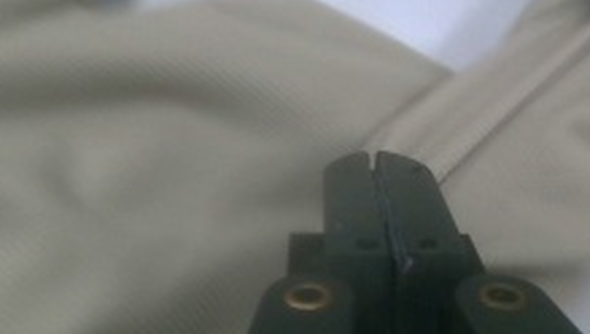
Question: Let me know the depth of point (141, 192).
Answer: around 10.9 centimeters

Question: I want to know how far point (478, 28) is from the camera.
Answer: around 16.2 centimeters

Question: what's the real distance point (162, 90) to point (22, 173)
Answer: around 3.2 centimeters

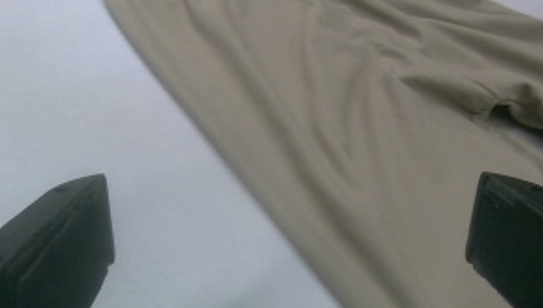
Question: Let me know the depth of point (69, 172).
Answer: around 18.5 centimeters

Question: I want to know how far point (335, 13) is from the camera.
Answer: around 32.4 centimeters

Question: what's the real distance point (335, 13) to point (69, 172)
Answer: around 23.5 centimeters

